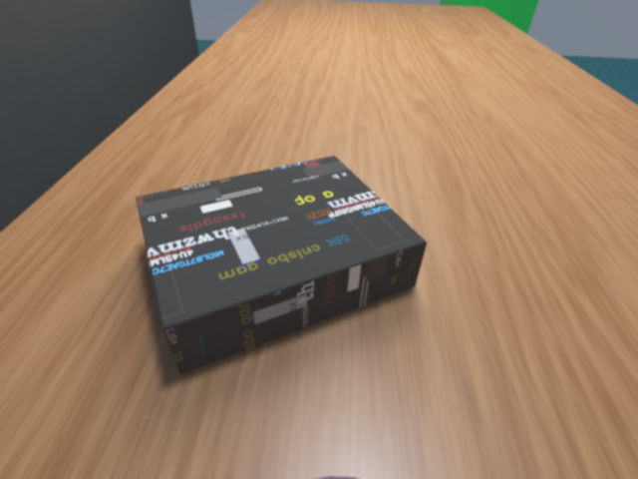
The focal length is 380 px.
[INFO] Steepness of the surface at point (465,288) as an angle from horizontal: 0°
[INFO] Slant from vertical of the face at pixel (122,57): 0°
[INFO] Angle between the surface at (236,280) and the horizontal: 0°
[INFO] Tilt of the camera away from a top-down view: 50°
